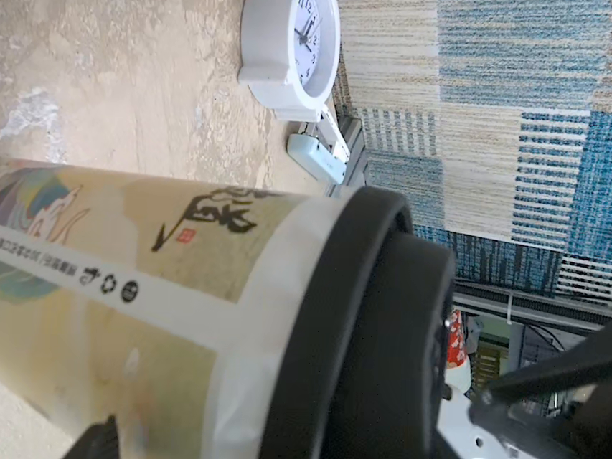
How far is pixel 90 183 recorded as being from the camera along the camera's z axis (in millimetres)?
126

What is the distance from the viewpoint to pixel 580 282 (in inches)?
26.71

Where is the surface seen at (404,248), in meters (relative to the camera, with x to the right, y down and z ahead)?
(0.019, 0.003, 0.100)

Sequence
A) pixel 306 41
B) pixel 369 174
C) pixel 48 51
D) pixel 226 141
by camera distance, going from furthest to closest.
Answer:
pixel 369 174 > pixel 306 41 > pixel 226 141 > pixel 48 51

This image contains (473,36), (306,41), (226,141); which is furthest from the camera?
(473,36)

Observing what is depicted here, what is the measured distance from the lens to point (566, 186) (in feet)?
1.911

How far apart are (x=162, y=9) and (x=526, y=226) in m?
0.543

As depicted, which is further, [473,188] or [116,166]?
[473,188]

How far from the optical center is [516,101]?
0.531 meters

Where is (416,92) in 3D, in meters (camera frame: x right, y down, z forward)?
(0.128, -0.154, 0.572)

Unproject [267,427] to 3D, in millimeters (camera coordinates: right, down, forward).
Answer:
(-7, 30, 83)

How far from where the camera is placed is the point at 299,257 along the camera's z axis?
0.090 m

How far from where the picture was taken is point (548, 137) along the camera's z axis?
0.546m

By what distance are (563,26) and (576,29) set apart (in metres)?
0.011

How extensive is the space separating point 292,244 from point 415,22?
48.1cm

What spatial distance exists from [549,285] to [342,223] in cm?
69.3

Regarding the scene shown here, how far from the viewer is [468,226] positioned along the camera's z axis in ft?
2.255

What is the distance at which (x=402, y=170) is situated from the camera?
0.664 m

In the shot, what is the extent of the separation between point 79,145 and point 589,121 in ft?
1.625

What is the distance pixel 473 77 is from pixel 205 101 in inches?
13.47

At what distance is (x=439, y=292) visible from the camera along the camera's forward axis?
96 mm

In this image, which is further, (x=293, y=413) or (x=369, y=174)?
(x=369, y=174)

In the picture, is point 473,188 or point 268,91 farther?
point 473,188
